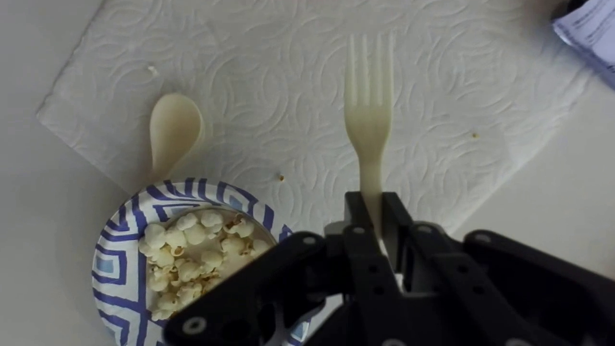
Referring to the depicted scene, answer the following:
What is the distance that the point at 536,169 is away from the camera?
0.721ft

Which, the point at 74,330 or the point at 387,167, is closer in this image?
the point at 387,167

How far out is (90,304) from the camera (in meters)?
0.282

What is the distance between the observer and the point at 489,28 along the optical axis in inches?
8.30

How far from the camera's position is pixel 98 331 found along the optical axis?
11.25 inches

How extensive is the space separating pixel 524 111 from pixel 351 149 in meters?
0.107

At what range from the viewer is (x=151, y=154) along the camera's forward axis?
0.254 m

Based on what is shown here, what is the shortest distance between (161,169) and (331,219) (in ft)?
0.407

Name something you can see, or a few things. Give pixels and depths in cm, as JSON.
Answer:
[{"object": "blue-patterned paper bowl", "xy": [108, 265], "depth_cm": 23.3}, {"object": "spoon", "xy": [175, 124], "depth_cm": 23.6}, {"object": "pale cream fork", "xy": [369, 119], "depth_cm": 17.5}]

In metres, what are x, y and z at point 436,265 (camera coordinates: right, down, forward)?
(0.036, 0.026, 0.102)

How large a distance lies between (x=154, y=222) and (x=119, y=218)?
0.023 meters

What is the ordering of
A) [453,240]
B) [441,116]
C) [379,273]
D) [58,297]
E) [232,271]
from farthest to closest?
1. [58,297]
2. [232,271]
3. [441,116]
4. [453,240]
5. [379,273]

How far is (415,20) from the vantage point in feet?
0.706

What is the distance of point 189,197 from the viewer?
218 millimetres

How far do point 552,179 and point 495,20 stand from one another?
0.340ft

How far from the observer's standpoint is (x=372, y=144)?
0.571 feet

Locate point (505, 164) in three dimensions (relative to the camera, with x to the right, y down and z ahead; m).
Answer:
(0.122, -0.007, 0.221)

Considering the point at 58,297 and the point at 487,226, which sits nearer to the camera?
the point at 487,226
